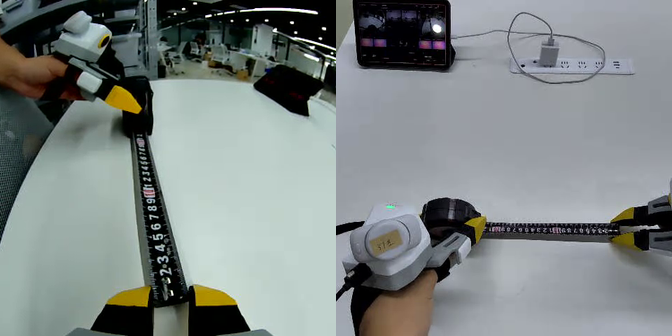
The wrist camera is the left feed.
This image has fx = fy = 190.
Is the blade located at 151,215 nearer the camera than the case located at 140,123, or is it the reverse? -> The blade
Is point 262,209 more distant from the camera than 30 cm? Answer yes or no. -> No
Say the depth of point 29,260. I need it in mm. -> 128 mm
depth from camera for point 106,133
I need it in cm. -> 29.3 cm
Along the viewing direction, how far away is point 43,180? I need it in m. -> 0.211 m
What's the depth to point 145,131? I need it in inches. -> 10.7 in
